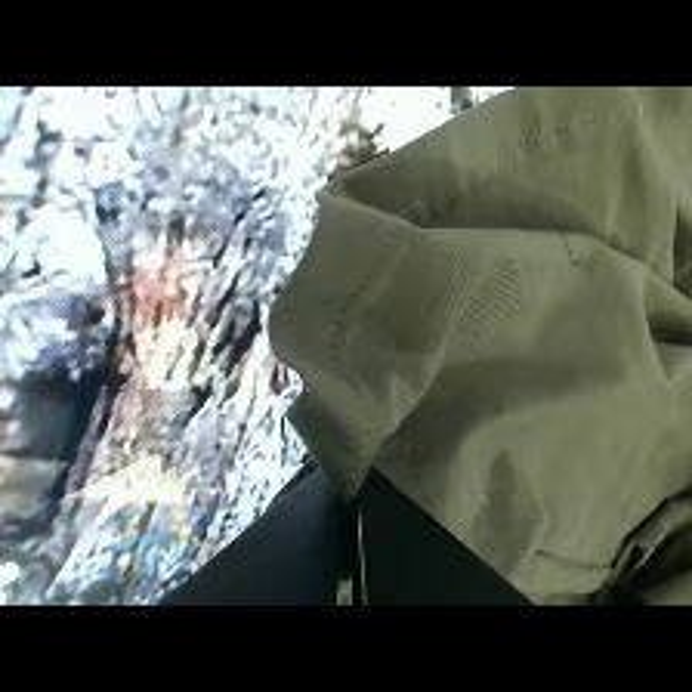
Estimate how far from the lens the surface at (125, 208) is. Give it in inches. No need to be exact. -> around 6 in
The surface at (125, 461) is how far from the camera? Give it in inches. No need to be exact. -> around 6 in
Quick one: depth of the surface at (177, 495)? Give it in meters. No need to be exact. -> around 0.17 m
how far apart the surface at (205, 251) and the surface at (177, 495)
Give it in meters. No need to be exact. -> around 0.06 m
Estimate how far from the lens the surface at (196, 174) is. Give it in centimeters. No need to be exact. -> around 15 cm
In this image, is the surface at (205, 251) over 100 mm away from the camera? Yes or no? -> yes
